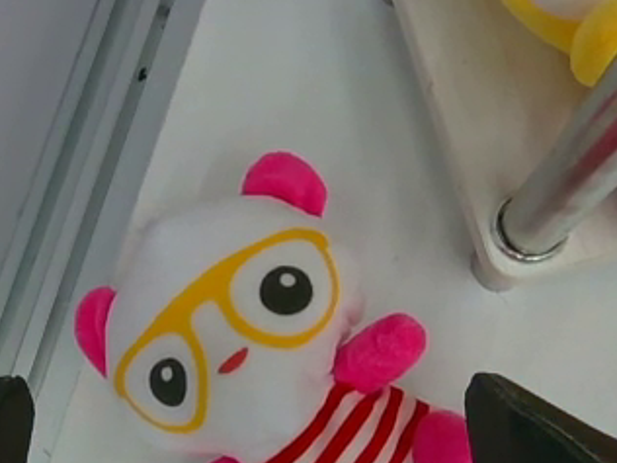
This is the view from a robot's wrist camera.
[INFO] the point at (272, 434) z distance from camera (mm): 285
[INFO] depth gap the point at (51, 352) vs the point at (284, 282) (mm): 103
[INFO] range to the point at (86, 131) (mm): 438
